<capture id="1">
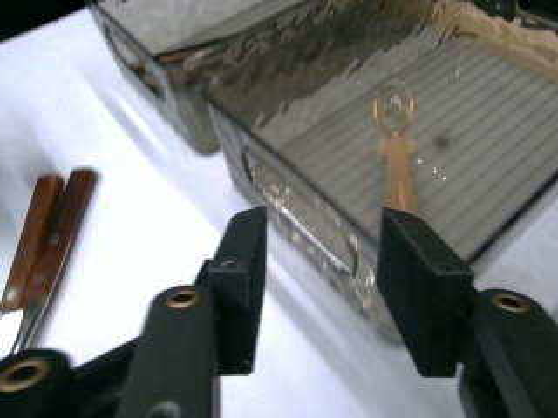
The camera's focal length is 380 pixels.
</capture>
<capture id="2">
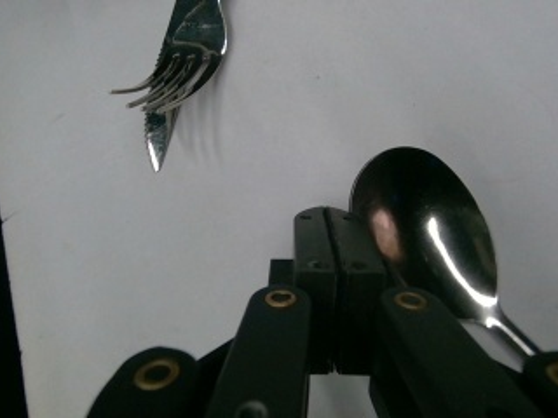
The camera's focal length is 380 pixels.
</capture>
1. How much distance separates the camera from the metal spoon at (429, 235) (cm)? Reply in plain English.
That's 8.8cm.
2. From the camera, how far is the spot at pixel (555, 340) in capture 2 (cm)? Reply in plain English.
9.5cm from the camera.
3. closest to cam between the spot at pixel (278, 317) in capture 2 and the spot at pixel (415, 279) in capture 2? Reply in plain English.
The spot at pixel (278, 317) in capture 2, it seems.
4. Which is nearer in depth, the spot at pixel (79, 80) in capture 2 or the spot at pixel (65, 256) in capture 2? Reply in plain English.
That's the spot at pixel (65, 256) in capture 2.
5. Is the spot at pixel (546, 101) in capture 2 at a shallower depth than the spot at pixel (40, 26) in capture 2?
Yes.
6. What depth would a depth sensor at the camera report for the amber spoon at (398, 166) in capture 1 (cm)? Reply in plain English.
I'd estimate 24.5cm.
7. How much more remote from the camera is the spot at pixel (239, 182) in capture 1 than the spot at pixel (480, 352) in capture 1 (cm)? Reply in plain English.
Depth difference is 17.1cm.
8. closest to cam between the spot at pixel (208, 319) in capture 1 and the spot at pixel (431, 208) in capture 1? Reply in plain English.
The spot at pixel (208, 319) in capture 1, it seems.
